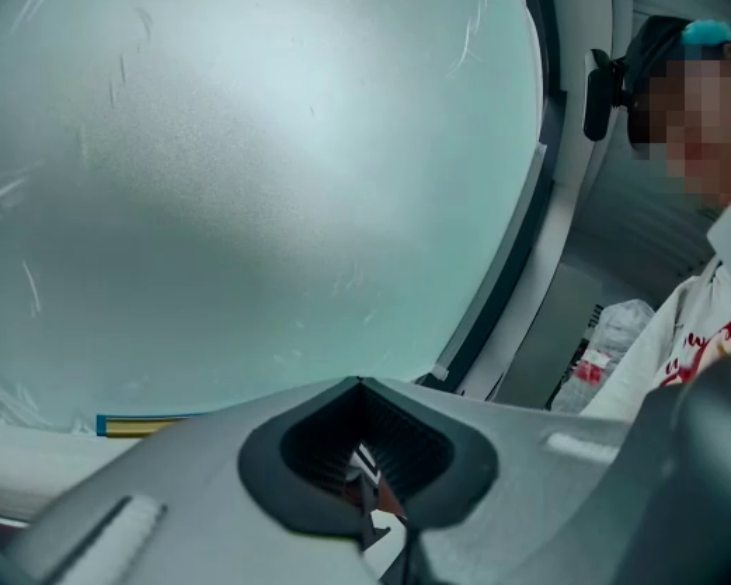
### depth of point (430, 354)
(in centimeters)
Point (430, 354) sits about 74.9cm away.

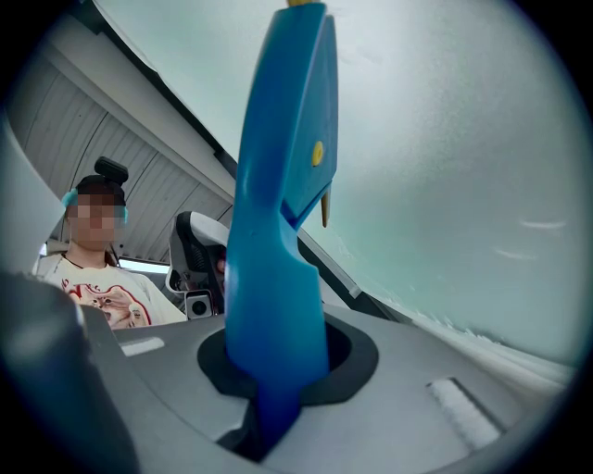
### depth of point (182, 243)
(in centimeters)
Point (182, 243) sits about 11.2cm away.

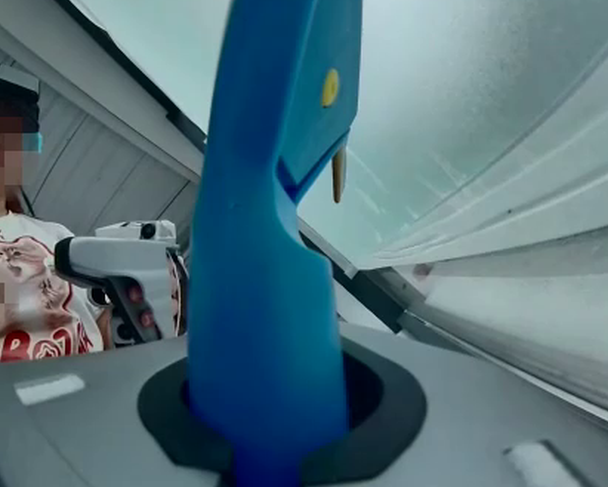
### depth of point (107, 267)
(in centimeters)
Point (107, 267) sits about 12.8cm away.

